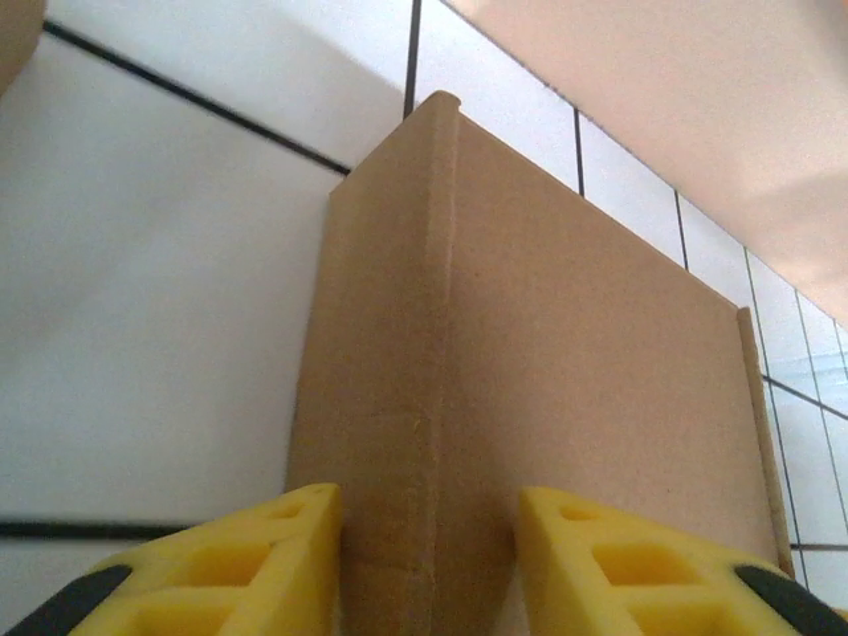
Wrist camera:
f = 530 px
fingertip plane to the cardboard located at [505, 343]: 1.0 inches
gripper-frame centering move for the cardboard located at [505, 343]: right by 0.6 inches and up by 0.8 inches
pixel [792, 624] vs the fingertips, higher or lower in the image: lower
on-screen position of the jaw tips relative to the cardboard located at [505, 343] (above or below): below
